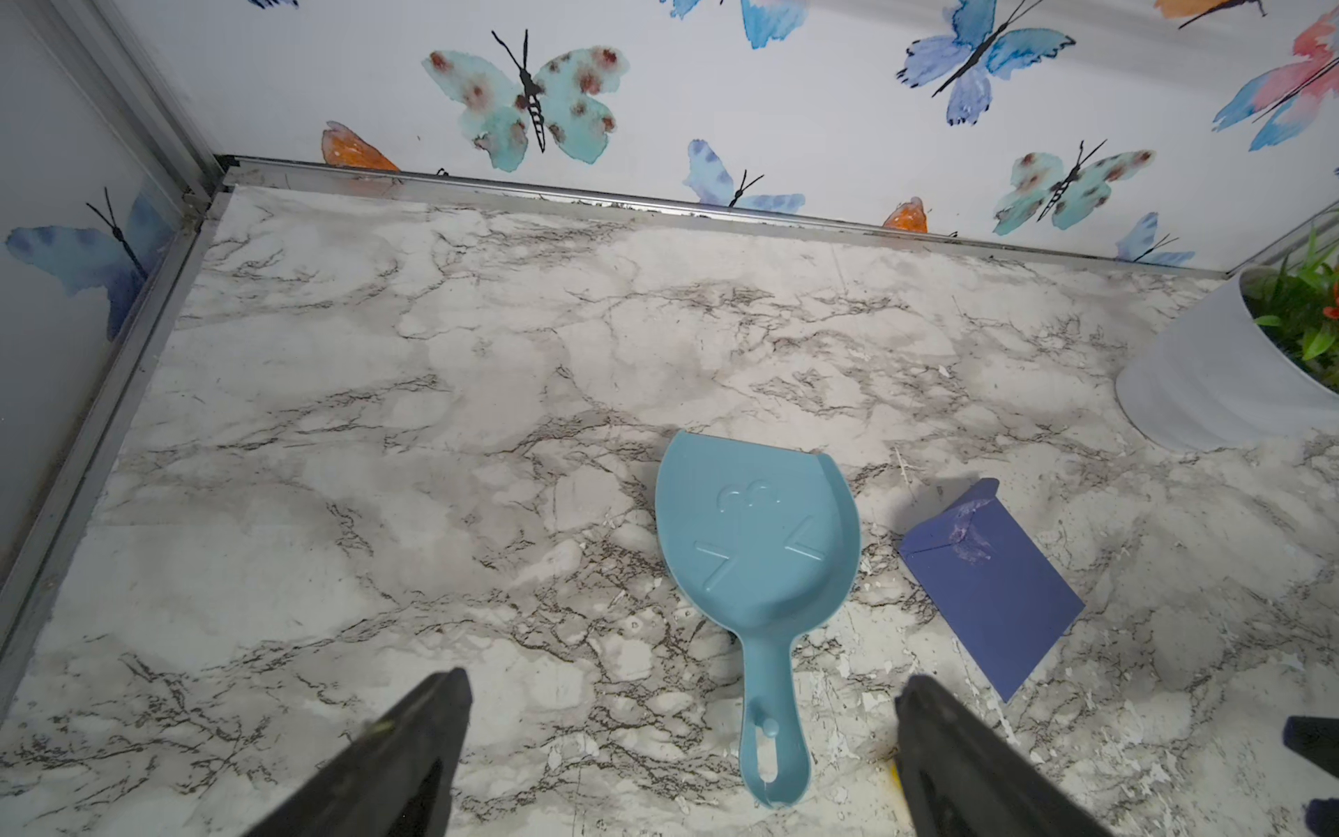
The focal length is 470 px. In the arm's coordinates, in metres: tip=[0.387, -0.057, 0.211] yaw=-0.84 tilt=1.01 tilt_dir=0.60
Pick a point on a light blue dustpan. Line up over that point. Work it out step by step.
Light blue dustpan: at (755, 507)
Going straight down, the gripper lands at: (605, 707)
Error right in the picture ≈ 0.095 m
Error up in the picture ≈ 0.114 m
Picture right, in the arm's axes = (cos(yaw), sin(yaw)) = (cos(-0.84), sin(-0.84)) = (0.667, -0.745)
Picture up, in the arm's axes = (-sin(yaw), cos(yaw)) = (0.745, 0.667)
Move = error right × picture right + error up × picture up = 0.095 × (0.667, -0.745) + 0.114 × (0.745, 0.667) = (0.148, 0.005) m
Goal = tip + move = (0.387, -0.057) + (0.148, 0.005) = (0.535, -0.052) m
Length of the move = √(0.148² + 0.005²) = 0.148 m
Already lined up (within 0.02 m)? 0.148 ≥ 0.02, so no
